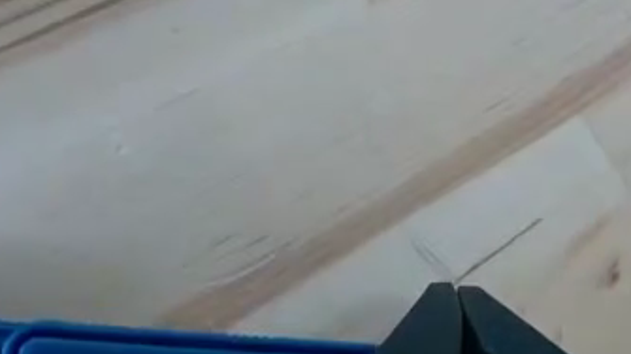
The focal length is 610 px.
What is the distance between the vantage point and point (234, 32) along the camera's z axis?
0.126 metres

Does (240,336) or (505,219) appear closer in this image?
(240,336)

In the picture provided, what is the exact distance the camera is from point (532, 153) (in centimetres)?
12.7

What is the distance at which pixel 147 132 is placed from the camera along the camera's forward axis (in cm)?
11.7

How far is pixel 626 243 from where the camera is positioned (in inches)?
4.87

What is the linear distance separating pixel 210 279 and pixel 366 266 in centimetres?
2.8

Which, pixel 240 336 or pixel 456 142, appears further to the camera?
pixel 456 142

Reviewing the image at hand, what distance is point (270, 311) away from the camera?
0.110 metres

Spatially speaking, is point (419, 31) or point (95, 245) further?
point (419, 31)

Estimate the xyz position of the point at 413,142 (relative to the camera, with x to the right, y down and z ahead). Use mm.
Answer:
(20, -7, 124)

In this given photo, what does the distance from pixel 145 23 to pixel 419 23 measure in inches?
2.17

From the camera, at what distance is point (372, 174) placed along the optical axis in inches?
4.74

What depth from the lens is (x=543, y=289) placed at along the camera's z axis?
0.118m

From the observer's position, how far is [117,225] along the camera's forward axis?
4.38 inches

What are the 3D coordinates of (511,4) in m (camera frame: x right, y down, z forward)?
(0.045, -0.040, 0.138)

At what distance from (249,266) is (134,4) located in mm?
55

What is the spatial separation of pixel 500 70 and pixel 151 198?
0.253 feet
